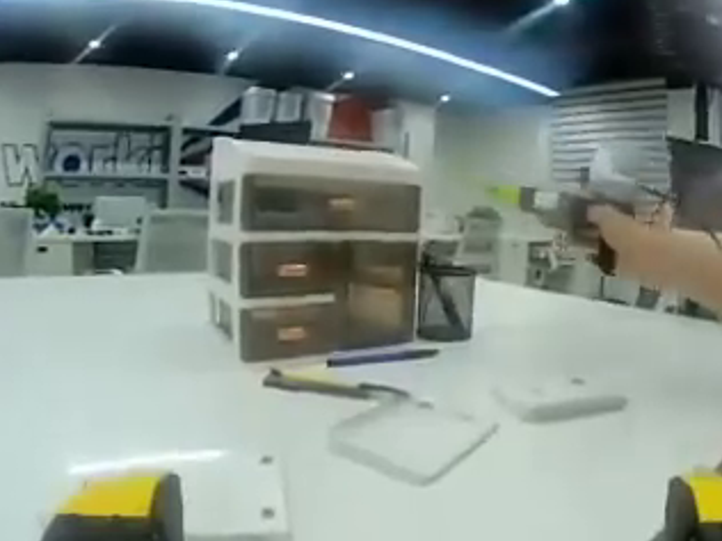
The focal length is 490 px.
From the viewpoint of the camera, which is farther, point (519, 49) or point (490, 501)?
point (519, 49)

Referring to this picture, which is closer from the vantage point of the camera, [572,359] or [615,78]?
[572,359]

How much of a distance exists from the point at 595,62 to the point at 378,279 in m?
4.680

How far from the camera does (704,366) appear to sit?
0.498 meters

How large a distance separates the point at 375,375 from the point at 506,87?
5.494m

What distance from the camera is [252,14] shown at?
3.869m

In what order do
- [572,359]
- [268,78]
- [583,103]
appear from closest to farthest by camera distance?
[572,359], [583,103], [268,78]

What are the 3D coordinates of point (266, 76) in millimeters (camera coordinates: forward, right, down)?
(5448, -1202, -2327)

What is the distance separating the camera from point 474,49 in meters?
4.238

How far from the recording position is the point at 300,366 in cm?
52.3

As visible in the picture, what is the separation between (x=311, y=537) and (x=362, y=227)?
0.378 metres

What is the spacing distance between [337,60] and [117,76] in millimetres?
2525

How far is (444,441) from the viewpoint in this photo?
1.104 ft

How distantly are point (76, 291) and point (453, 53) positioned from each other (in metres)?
4.406

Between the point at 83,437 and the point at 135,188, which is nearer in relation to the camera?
the point at 83,437

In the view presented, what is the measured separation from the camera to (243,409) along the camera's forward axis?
40.1cm

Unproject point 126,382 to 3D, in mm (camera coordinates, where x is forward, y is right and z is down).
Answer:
(433, -236, 111)

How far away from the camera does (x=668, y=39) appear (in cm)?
75.0

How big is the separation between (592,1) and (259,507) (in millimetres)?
3913

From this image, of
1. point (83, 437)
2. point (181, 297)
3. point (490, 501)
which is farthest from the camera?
point (181, 297)

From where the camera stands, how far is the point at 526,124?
502.0 cm

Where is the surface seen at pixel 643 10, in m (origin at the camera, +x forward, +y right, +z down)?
(2.872, 2.140, -2.045)

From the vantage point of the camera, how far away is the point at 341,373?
509 mm
